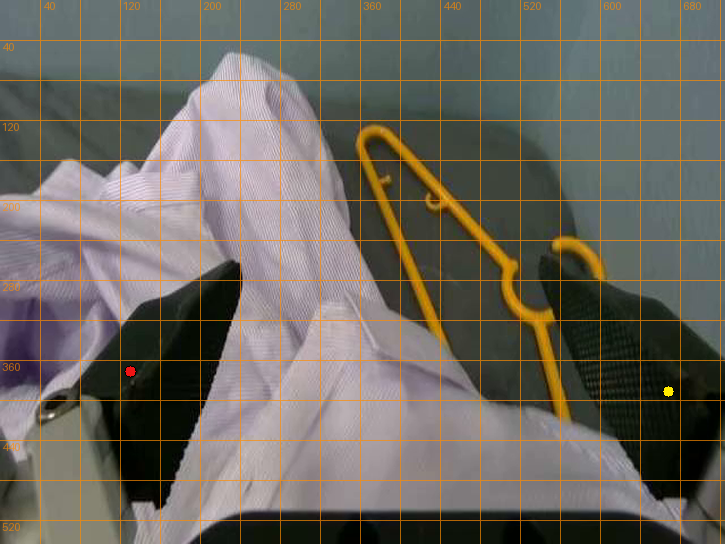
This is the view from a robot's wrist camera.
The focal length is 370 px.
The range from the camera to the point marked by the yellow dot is 3 inches.
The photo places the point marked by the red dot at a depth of 3 inches.
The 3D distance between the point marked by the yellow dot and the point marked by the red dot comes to 4 inches.
